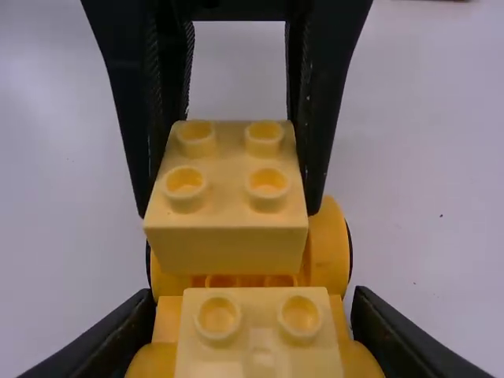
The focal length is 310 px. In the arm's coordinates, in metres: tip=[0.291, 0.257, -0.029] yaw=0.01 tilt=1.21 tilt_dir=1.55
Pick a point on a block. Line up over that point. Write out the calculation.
Block: pixel (226, 213)
Spot straight below the gripper: (255, 305)
Error right in the image ~ -0.009 m
Error up in the image ~ 0.004 m
Image right, in the arm's axes = (cos(yaw), sin(yaw)) = (cos(0.01), sin(0.01)) = (1.000, 0.010)
Image up, in the arm's axes = (-sin(yaw), cos(yaw)) = (-0.010, 1.000)
Move = error right * image right + error up * image up = -0.009 * (1.000, 0.010) + 0.004 * (-0.010, 1.000) = (-0.009, 0.004) m
Target = tip + move = (0.291, 0.257) + (-0.009, 0.004) = (0.282, 0.261) m
Length of the move = sqrt((-0.009)**2 + 0.004**2) = 0.010 m
Lined up already (within 0.02 m)? 0.010 < 0.02, so yes
